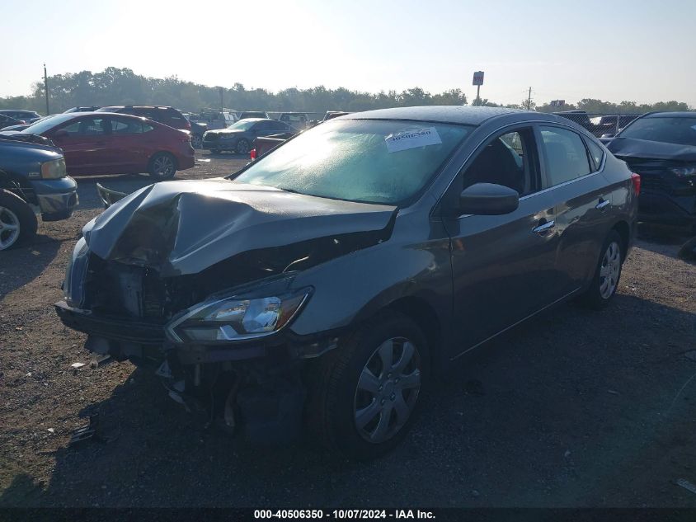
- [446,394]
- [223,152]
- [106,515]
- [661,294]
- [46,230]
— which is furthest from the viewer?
[223,152]

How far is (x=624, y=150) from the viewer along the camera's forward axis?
8935 mm

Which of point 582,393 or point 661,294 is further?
point 661,294

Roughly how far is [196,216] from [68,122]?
39.3ft

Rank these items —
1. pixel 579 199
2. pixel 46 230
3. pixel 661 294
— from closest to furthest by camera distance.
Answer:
pixel 579 199 → pixel 661 294 → pixel 46 230

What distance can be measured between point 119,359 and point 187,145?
13.1m

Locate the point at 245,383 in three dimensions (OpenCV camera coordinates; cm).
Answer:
(-48, 57, 272)

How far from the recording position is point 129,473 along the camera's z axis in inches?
116

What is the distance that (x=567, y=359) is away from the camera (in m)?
4.40

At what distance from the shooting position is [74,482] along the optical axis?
113 inches

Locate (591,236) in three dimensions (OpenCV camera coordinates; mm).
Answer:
(2002, -203, 4768)

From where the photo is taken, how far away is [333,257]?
285 centimetres

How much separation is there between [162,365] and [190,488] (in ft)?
2.02

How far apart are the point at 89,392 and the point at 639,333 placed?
169 inches

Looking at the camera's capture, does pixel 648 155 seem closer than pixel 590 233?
No

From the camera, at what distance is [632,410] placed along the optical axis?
3.68 meters

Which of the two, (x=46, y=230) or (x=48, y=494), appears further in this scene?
(x=46, y=230)

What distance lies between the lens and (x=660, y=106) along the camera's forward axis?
1684 inches

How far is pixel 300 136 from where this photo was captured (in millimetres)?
4699

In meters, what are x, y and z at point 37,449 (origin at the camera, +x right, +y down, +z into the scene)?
(-1.67, 1.01, 3.13)

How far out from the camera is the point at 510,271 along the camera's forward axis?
3.80 m

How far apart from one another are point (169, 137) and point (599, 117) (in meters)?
11.8

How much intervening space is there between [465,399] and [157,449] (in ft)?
6.22
